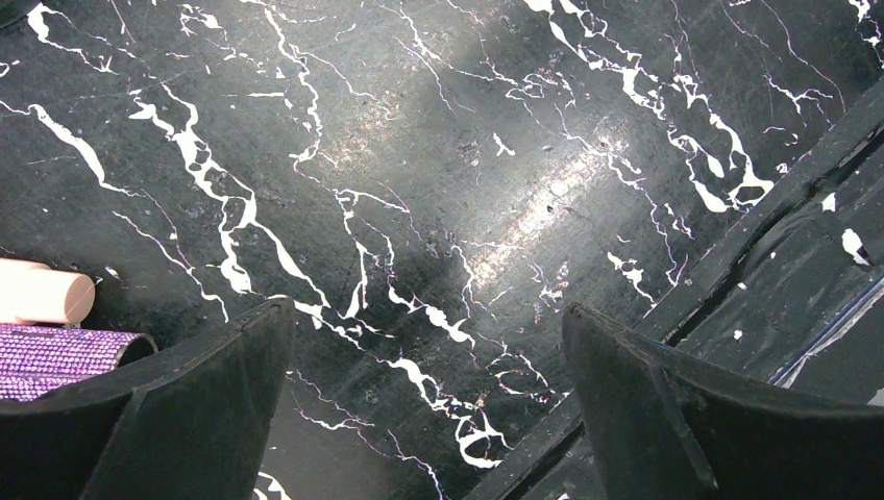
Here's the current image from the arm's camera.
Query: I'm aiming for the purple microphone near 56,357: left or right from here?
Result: For the purple microphone near 56,357, it's left.
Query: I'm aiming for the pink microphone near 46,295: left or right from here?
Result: For the pink microphone near 46,295, it's left.
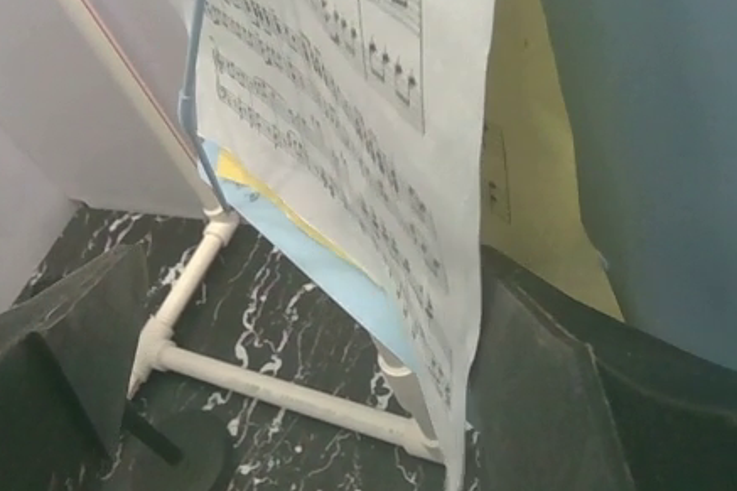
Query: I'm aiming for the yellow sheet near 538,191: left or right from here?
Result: For the yellow sheet near 538,191, it's right.
